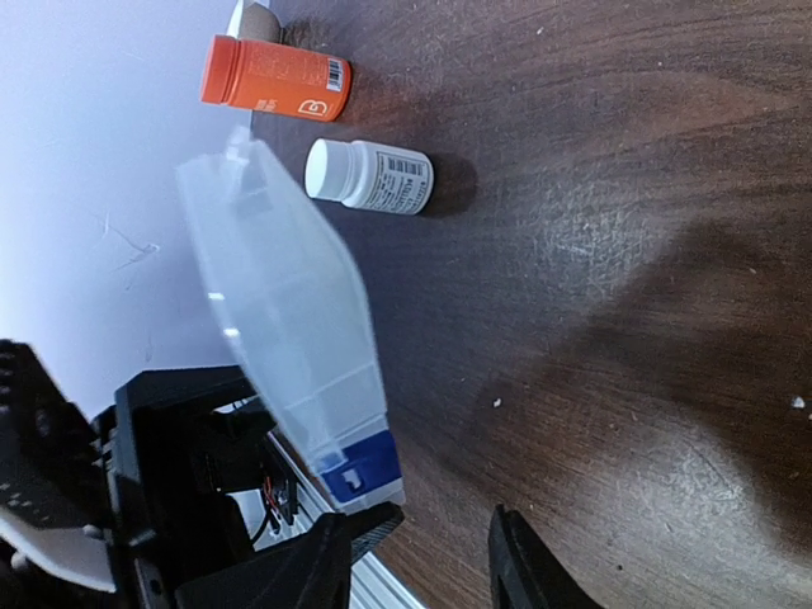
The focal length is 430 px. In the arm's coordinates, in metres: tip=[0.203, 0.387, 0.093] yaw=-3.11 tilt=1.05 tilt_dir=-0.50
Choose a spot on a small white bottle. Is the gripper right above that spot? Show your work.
Small white bottle: pixel (359, 174)
Spot straight below the gripper: (607, 457)
Offset right in the picture ≈ -0.092 m
Offset up in the picture ≈ 0.118 m
Picture right, in the arm's axes = (cos(yaw), sin(yaw)) = (cos(-3.11), sin(-3.11)) = (-1.000, -0.032)
Picture up, in the arm's axes = (-sin(yaw), cos(yaw)) = (0.032, -1.000)
Move = offset right × picture right + offset up × picture up = -0.092 × (-1.000, -0.032) + 0.118 × (0.032, -1.000) = (0.096, -0.115) m
Target = tip + move = (0.203, 0.387) + (0.096, -0.115) = (0.299, 0.272) m
Length of the move = √(0.096² + (-0.115)²) = 0.150 m
Lined up (within 0.02 m)? 0.150 ≥ 0.02, so no
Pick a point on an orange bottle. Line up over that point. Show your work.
Orange bottle: pixel (255, 75)
Spot straight below the gripper: (607, 457)
Offset right in the picture ≈ -0.184 m
Offset up in the picture ≈ 0.219 m
Picture right, in the arm's axes = (cos(yaw), sin(yaw)) = (cos(-3.11), sin(-3.11)) = (-1.000, -0.032)
Picture up, in the arm's axes = (-sin(yaw), cos(yaw)) = (0.032, -1.000)
Move = offset right × picture right + offset up × picture up = -0.184 × (-1.000, -0.032) + 0.219 × (0.032, -1.000) = (0.191, -0.213) m
Target = tip + move = (0.203, 0.387) + (0.191, -0.213) = (0.394, 0.174) m
Length of the move = √(0.191² + (-0.213)²) = 0.286 m
Lined up before moving (within 0.02 m)? 0.286 ≥ 0.02, so no
